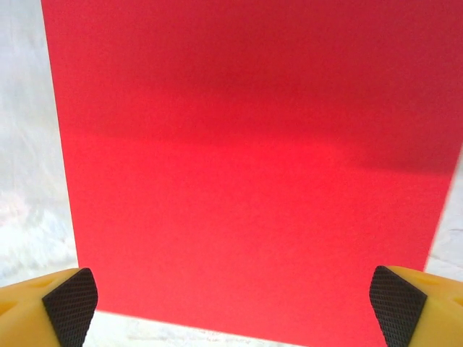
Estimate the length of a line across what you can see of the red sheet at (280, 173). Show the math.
True span: about 18.8 cm
Opposite edges: (66, 173), (451, 173)
Apparent span = 451 - 66 = 385 px
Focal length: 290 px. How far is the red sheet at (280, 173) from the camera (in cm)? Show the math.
Distance from the camera = focal length * true span / apparent span = 290 * 18.8 / 385 = 14.2 cm
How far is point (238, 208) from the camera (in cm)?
14.5
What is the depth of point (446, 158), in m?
0.122
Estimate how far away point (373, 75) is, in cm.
11.6
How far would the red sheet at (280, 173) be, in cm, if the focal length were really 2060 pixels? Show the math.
Distance from the camera = focal length * true span / apparent span = 2060 * 18.8 / 385 = 100.6 cm
